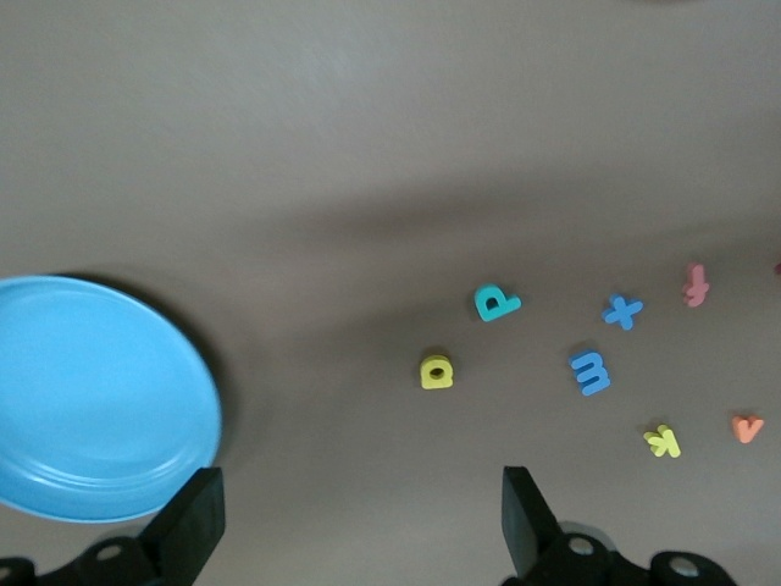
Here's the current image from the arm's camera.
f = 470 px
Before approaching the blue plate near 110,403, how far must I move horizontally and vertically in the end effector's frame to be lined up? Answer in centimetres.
20.2 cm to the left / 3.2 cm down

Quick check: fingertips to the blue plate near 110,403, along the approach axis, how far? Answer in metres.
0.183 m

